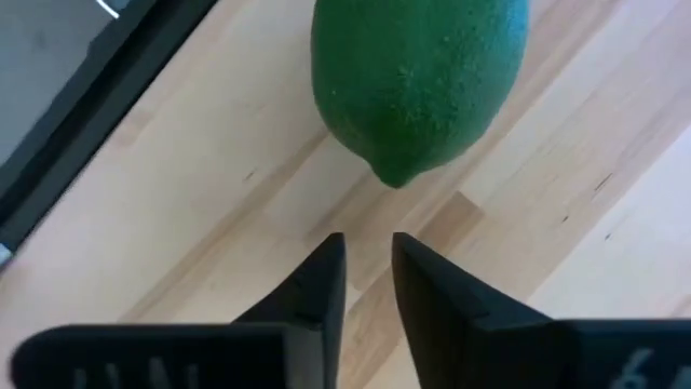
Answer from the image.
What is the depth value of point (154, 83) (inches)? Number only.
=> 4.2
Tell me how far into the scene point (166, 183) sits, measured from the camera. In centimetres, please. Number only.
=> 11.0
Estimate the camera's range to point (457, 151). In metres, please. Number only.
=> 0.078
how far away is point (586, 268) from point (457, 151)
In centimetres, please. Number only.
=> 7.3
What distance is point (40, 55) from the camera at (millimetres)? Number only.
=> 106
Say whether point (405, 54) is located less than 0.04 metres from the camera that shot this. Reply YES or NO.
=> NO.
